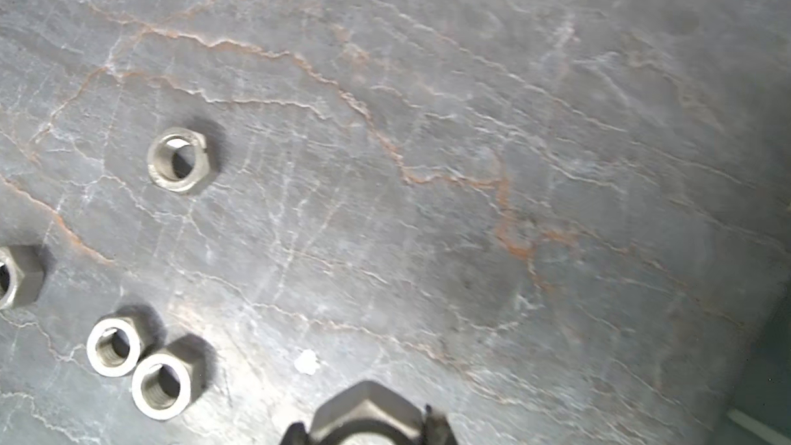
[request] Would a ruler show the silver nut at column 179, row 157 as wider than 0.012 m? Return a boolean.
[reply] true
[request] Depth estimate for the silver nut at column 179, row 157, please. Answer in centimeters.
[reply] 18.4 cm.
